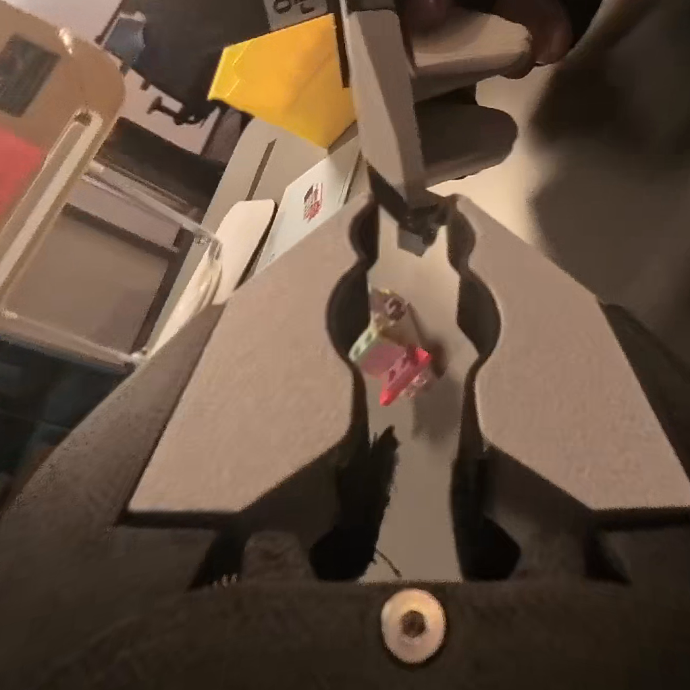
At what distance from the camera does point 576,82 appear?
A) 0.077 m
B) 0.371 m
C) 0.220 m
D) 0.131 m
C)
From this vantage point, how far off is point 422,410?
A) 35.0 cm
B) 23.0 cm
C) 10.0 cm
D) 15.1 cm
B)
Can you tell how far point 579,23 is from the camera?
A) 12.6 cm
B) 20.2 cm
B)
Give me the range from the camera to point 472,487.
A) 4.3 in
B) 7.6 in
B)
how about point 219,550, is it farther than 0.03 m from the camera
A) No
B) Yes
B)
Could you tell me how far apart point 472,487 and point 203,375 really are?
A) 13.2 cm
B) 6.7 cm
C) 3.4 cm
A)
